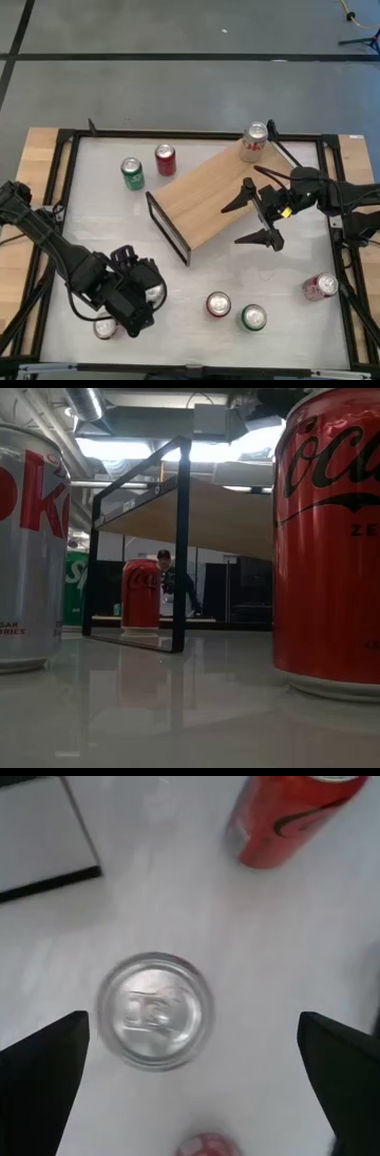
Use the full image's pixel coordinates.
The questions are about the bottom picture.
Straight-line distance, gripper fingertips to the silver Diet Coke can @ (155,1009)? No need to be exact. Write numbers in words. Six centimetres.
